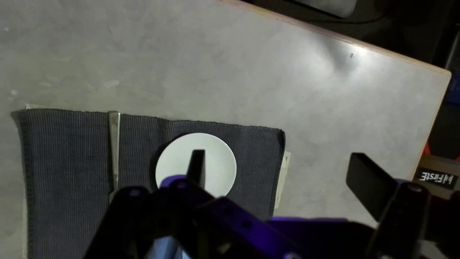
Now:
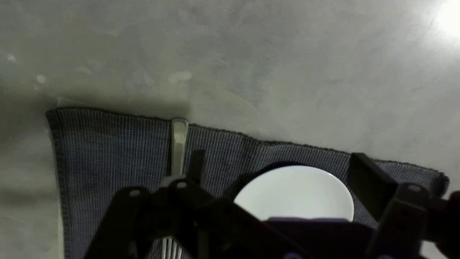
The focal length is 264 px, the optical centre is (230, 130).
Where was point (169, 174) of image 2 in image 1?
[110, 152]
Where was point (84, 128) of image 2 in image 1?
[46, 123]
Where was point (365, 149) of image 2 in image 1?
[234, 120]
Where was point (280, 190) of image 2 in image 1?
[186, 152]
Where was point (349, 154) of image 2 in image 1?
[225, 124]
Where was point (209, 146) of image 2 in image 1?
[135, 128]
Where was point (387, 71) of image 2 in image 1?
[233, 71]
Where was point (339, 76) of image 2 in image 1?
[207, 76]
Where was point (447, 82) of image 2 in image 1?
[266, 75]
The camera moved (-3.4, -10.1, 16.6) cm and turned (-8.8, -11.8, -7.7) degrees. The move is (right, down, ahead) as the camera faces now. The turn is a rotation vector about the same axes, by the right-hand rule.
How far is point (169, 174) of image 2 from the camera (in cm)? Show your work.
Match in image 1: (110, 152)
Lens distortion: small
Without the rotation = (110, 152) rotated by (8.8, 11.8, 7.7) degrees = (171, 99)
Parallax in y = 99 - 174 = -75 px
Pixels from centre = 99 - 130 = -31 px
Depth = (focal length * move down - pixels from centre * move ahead) / parallax = (264 * (-10.1) - (-31) * 16.6) / (-75) = (-2666.4 - (-514.6)) / (-75) = -2151.8 / (-75) = 28.7 cm
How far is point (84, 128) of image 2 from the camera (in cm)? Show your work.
Match in image 1: (46, 123)
Lens distortion: small
Without the rotation = (46, 123) rotated by (8.8, 11.8, 7.7) degrees = (119, 66)
Parallax in y = 66 - 128 = -62 px
Pixels from centre = 66 - 130 = -64 px
Depth = (focal length * move down - pixels from centre * move ahead) / parallax = (264 * (-10.1) - (-64) * 16.6) / (-62) = (-2666.4 - (-1062.4)) / (-62) = -1604 / (-62) = 25.9 cm
